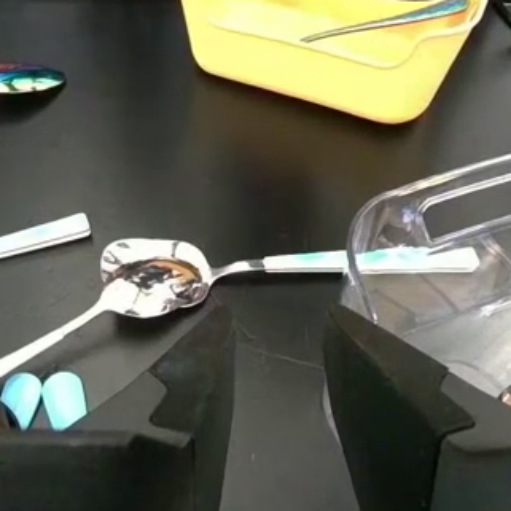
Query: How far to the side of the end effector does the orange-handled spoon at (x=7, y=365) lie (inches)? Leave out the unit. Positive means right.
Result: -4.3
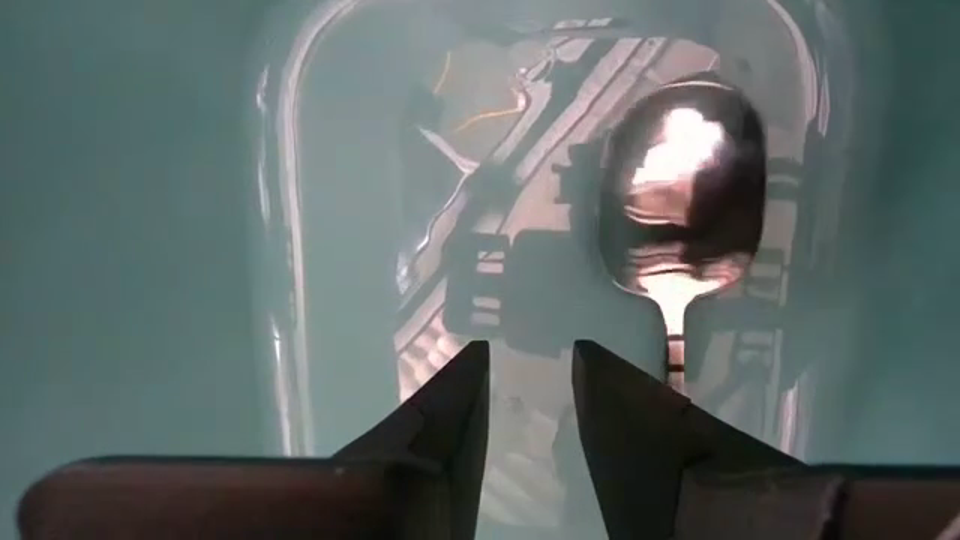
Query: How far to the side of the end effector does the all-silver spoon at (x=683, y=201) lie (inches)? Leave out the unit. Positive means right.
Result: 1.4
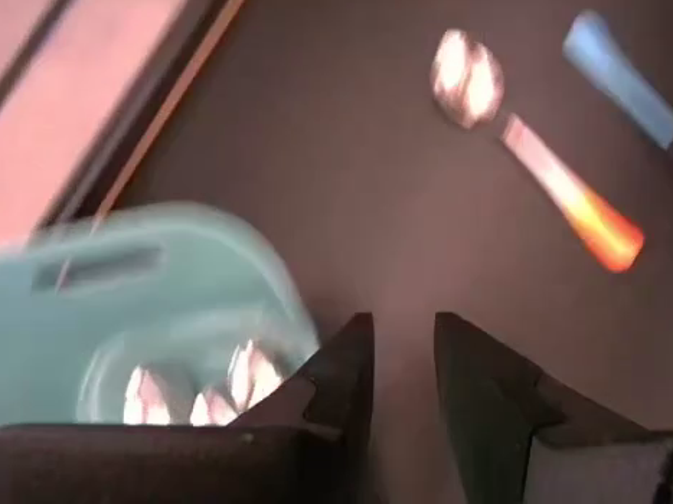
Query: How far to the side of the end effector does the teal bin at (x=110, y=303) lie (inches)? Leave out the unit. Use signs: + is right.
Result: -5.6
